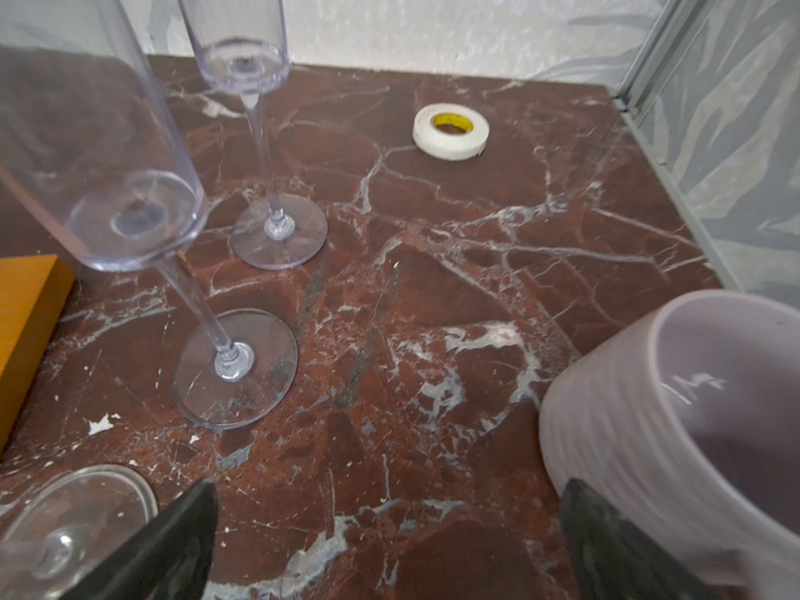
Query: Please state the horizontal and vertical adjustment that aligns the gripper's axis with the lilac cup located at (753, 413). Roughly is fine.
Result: right by 7 in / down by 1 in
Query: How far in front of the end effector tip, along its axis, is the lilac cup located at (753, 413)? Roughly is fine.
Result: roughly 2 in
